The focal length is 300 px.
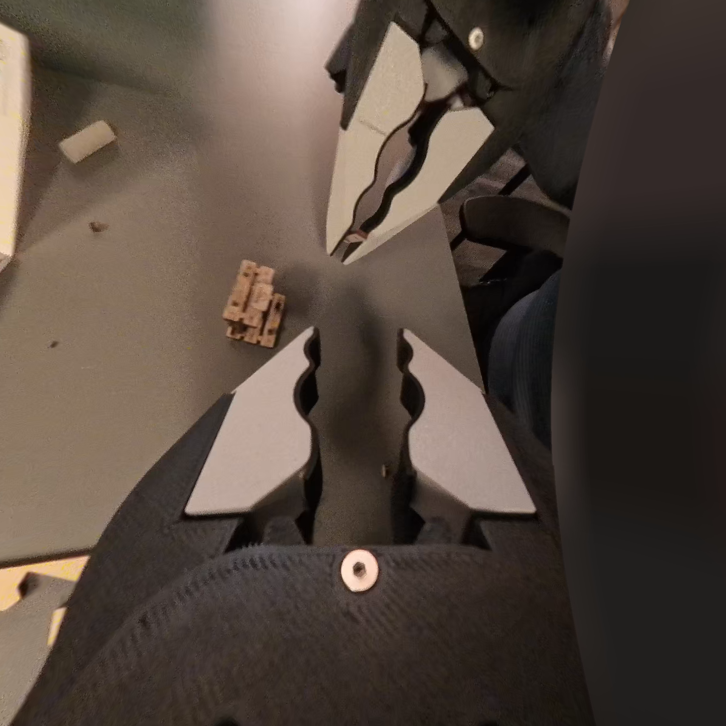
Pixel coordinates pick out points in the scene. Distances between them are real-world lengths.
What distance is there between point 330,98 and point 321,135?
47 millimetres

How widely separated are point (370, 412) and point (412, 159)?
146 mm

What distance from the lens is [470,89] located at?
0.473 feet

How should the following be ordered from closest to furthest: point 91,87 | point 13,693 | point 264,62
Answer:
point 13,693 < point 91,87 < point 264,62

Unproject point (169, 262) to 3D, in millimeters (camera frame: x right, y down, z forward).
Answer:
(-108, -56, 170)

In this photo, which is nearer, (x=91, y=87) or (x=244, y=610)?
(x=244, y=610)

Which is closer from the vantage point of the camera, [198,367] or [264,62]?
[198,367]

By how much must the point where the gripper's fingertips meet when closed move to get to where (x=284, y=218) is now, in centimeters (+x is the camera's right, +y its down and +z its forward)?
(-5.4, -8.3, 5.5)

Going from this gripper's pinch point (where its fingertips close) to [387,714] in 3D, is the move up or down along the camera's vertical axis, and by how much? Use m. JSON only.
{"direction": "down", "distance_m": 0.058}

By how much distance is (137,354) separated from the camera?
15.2 centimetres

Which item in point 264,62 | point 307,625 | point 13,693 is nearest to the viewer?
point 307,625

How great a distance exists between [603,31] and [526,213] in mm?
285

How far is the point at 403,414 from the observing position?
0.197m

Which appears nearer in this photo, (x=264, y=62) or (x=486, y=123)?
(x=486, y=123)

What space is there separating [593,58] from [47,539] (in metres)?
0.386

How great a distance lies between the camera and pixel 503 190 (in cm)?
84.3

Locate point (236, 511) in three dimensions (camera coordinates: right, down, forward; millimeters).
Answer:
(-26, 30, 62)

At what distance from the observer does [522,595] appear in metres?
0.047

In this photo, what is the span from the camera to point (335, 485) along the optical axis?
0.169m

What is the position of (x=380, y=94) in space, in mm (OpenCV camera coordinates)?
(8, -120, 136)

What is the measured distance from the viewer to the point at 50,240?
15.2cm

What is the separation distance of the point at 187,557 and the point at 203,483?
1.5 centimetres

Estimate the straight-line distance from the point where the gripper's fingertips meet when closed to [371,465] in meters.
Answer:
0.081

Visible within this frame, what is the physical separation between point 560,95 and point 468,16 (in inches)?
7.07

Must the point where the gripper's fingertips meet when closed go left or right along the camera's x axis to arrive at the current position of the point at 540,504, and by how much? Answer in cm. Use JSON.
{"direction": "right", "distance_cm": 3.7}

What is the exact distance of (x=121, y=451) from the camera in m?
0.138

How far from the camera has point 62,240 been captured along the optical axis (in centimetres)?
15.4
